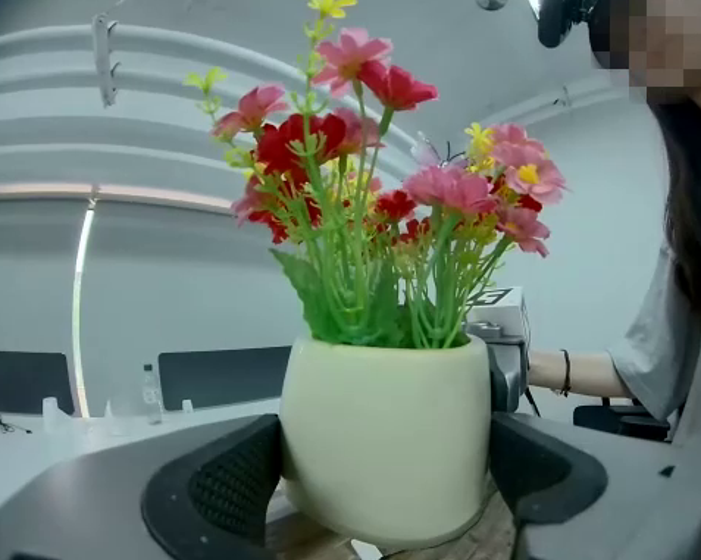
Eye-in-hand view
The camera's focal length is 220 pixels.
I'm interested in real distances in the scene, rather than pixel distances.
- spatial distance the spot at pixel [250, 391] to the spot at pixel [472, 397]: 105.3 centimeters.
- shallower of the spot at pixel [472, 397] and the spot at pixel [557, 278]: The spot at pixel [472, 397].
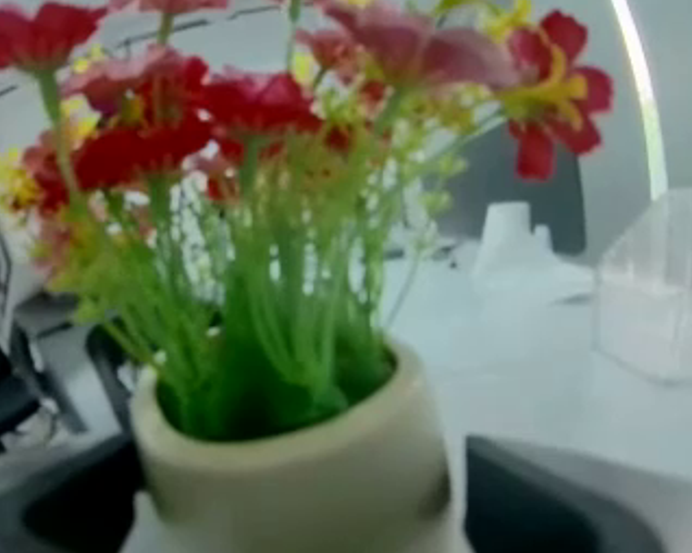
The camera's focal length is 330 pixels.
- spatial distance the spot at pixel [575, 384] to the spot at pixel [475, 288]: 26.6 centimeters.
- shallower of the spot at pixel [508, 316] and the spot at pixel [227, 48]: The spot at pixel [508, 316].
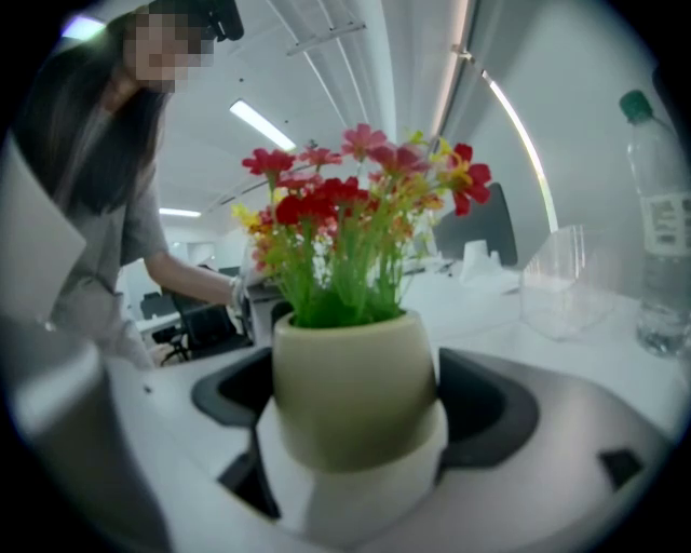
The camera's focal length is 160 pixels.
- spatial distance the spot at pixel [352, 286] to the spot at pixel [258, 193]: 501.6 centimeters.
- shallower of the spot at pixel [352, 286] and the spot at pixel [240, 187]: The spot at pixel [352, 286].
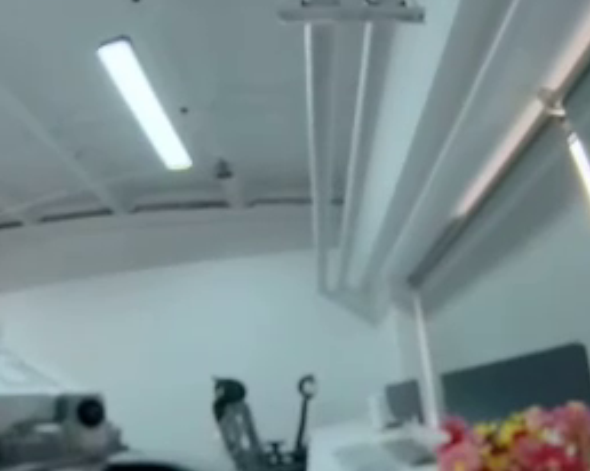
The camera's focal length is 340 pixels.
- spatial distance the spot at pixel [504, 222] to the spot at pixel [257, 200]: 318.2 centimeters.
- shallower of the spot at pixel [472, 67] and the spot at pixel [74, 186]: The spot at pixel [472, 67].
